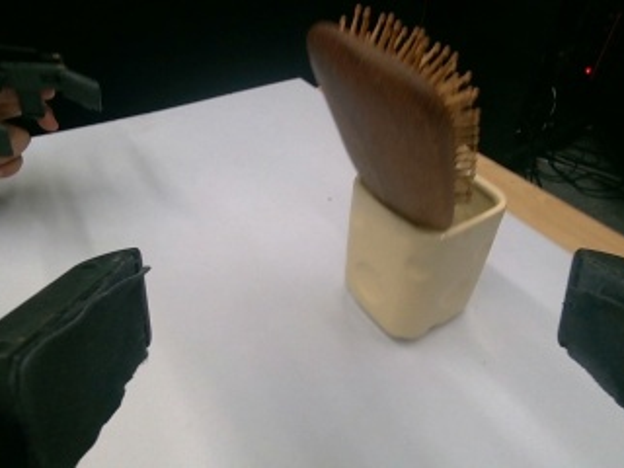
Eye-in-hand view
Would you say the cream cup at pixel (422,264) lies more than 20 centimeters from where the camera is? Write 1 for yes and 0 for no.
1
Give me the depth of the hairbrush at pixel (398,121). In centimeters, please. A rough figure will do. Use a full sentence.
In camera coordinates, the hairbrush at pixel (398,121) has a depth of 17 centimeters.
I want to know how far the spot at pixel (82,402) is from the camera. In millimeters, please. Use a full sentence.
Along the camera's viewing axis, the spot at pixel (82,402) is 67 millimeters out.
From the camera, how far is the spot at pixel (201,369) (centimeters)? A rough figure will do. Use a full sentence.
In camera coordinates, the spot at pixel (201,369) has a depth of 30 centimeters.
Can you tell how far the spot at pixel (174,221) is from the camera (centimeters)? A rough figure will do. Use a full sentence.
From the viewpoint of this photo, the spot at pixel (174,221) is 42 centimeters away.
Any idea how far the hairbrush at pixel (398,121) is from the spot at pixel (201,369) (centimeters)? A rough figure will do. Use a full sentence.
The straight-line distance between the hairbrush at pixel (398,121) and the spot at pixel (201,369) is 22 centimeters.
